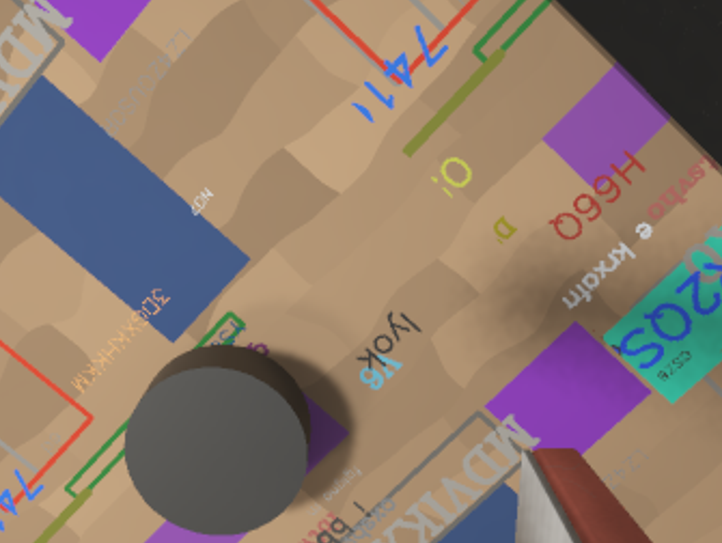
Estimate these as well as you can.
1. At what distance from the camera does the cylinder near (218, 440) appear?
A: 246 millimeters B: 146 millimeters C: 699 millimeters D: 415 millimeters
A: 246 millimeters
2. How far does the camera sit from the surface at (531, 136)?
A: 453 millimeters B: 244 millimeters
B: 244 millimeters
3. Which is closest to the camera between the surface at (707, 50) and the surface at (132, 266)?
A: the surface at (132, 266) B: the surface at (707, 50)
A: the surface at (132, 266)
